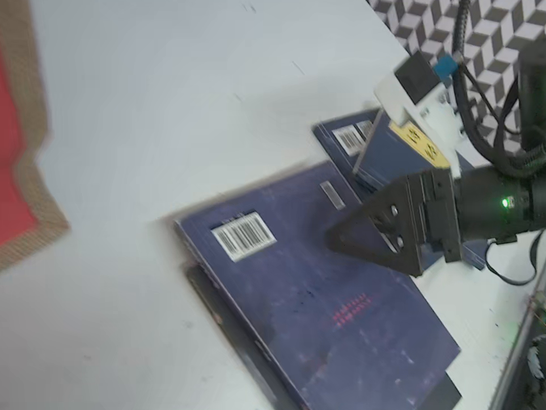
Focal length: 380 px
Query: Depth to the purple-navy book at pixel [341, 335], please. Reply in plain English.
Result: Estimated at 29.2cm.
Query: Which is at less depth: point [271, 145] or point [284, 388]? Reply in plain English.
Result: Point [284, 388], it seems.
Query: Is point [429, 242] more in the foreground than point [79, 200]? Reply YES or NO.
Result: YES
Query: Point [351, 198] and point [509, 200]: which one is nearer to the camera? Reply in plain English.
Result: Point [509, 200] is closer to the camera.
